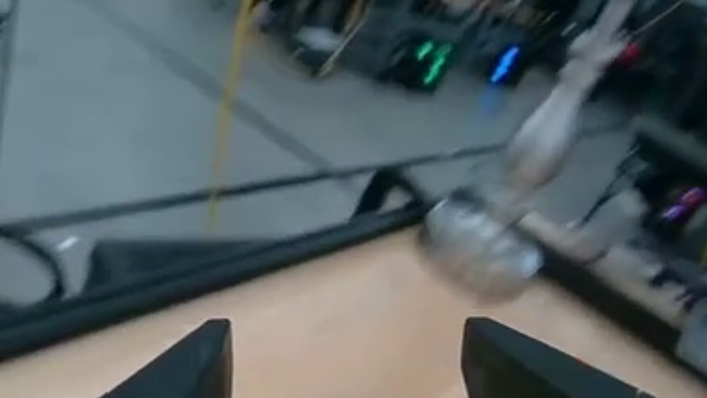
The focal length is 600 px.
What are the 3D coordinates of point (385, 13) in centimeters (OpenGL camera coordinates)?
(23.3, 141.2, -473.3)

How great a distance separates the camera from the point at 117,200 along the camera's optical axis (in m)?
1.97

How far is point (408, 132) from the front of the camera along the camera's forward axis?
3990 millimetres

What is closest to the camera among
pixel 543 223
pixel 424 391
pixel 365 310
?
pixel 424 391

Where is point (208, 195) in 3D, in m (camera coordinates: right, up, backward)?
(-0.558, 0.013, -2.257)

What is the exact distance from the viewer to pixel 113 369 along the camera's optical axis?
0.33 metres

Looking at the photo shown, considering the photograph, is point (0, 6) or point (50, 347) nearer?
point (50, 347)

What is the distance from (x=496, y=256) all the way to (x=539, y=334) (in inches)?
3.31

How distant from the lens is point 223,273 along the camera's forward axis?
432mm

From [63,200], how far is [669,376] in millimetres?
1757

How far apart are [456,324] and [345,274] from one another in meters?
0.11

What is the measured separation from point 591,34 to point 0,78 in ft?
8.24

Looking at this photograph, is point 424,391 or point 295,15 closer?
point 424,391

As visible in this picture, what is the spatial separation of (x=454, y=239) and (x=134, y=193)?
5.523 feet

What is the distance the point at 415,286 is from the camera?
22.04 inches

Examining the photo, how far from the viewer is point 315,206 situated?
253.8cm

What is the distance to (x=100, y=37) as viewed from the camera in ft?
10.71

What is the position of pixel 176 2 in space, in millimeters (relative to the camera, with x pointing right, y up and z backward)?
(-1349, 1490, -4526)

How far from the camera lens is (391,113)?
4193 millimetres

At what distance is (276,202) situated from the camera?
7.969 ft

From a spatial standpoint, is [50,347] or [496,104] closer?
[50,347]

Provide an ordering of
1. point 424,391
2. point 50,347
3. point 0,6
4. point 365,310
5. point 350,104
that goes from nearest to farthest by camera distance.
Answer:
point 50,347 < point 424,391 < point 365,310 < point 0,6 < point 350,104

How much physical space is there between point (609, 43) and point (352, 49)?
14.106 ft
